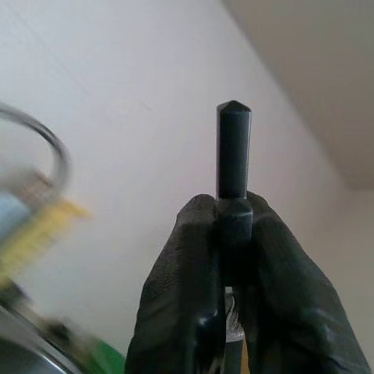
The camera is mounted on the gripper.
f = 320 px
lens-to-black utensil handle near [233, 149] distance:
8 centimetres
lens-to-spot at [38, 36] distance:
58 centimetres
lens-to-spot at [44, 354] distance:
52 centimetres
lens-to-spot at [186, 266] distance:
6 centimetres
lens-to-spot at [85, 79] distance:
61 centimetres
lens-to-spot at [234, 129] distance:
7 centimetres
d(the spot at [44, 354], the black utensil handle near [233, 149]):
58 centimetres
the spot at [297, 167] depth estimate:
84 centimetres
